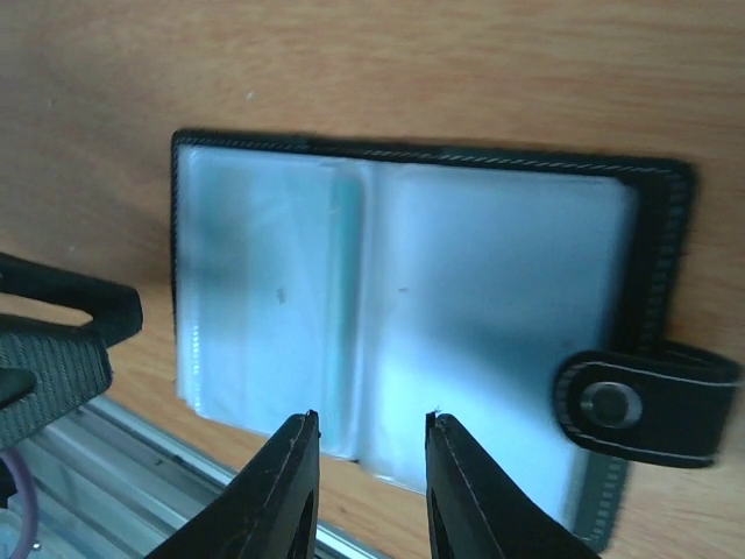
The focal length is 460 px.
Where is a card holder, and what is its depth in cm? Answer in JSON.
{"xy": [376, 285], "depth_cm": 13.0}
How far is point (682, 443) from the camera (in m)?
0.097
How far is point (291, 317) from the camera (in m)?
0.145
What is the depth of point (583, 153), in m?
0.108
